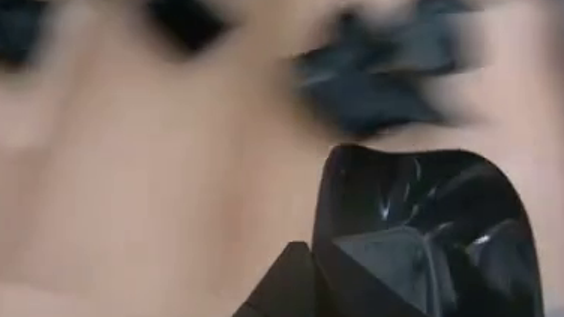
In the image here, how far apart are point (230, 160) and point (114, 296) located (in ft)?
0.404

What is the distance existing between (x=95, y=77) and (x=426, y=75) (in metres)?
0.303

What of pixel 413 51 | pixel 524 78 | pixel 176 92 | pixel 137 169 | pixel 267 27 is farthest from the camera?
pixel 524 78

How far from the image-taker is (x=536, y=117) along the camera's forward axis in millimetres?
542

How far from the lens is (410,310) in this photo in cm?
7.3

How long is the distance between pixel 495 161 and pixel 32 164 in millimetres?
407

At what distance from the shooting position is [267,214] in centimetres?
34.6

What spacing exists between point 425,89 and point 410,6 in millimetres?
100

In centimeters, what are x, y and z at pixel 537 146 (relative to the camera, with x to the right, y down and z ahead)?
(26.9, -1.2, 52.2)

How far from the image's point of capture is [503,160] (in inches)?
19.18

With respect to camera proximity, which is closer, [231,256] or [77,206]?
[77,206]

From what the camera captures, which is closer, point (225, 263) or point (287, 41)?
point (225, 263)

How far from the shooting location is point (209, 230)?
32.1 centimetres

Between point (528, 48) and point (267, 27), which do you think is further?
point (528, 48)

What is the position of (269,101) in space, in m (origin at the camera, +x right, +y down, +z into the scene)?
(-0.010, -0.045, 0.387)

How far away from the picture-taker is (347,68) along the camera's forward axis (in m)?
0.432

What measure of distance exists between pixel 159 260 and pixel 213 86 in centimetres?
14.0

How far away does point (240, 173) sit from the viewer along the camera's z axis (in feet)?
1.147

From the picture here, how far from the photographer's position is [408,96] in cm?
44.1

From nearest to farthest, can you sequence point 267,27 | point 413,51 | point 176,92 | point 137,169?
point 137,169, point 176,92, point 267,27, point 413,51

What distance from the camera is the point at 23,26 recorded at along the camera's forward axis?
31.9cm

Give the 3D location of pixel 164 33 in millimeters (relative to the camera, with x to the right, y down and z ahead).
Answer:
(-89, -94, 368)

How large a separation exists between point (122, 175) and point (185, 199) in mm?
43
